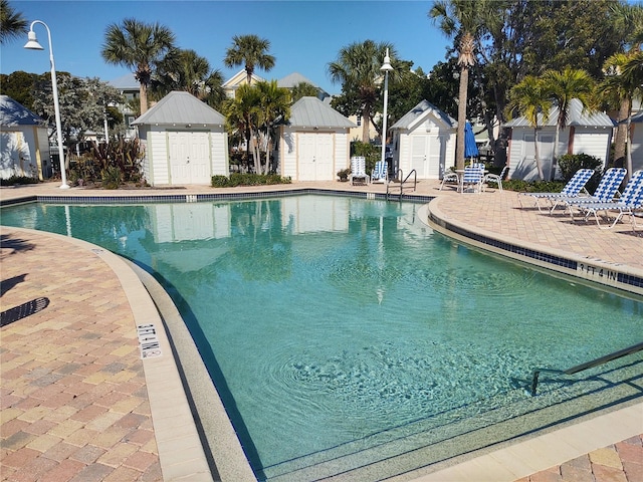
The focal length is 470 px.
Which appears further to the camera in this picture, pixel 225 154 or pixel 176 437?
pixel 225 154

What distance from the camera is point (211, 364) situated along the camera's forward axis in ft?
15.9

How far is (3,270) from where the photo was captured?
23.0 ft

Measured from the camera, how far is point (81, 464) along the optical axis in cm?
278

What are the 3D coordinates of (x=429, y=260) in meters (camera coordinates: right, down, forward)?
(2.06, 0.37, 8.95)

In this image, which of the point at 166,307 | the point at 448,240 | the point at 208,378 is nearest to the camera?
the point at 208,378

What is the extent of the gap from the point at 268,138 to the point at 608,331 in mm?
17017

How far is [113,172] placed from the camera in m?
19.4

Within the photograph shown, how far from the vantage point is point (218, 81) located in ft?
90.9

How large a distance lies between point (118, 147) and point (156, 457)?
1972 centimetres

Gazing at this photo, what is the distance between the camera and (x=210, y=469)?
9.45 ft

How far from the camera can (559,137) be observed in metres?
18.6

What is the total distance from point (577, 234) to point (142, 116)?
17.3m

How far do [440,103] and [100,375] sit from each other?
91.8ft

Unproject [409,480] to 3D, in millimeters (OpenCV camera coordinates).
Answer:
(539, 1469, 2879)

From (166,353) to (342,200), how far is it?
46.0 feet

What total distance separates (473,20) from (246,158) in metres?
11.7

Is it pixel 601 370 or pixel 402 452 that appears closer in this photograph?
pixel 402 452

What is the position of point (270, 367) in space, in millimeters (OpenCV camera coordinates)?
(-510, 1266, 4715)

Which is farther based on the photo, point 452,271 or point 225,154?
point 225,154

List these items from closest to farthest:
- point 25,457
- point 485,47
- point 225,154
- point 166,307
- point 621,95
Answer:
point 25,457 → point 166,307 → point 621,95 → point 225,154 → point 485,47

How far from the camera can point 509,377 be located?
453 cm

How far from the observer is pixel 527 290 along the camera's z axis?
7191mm
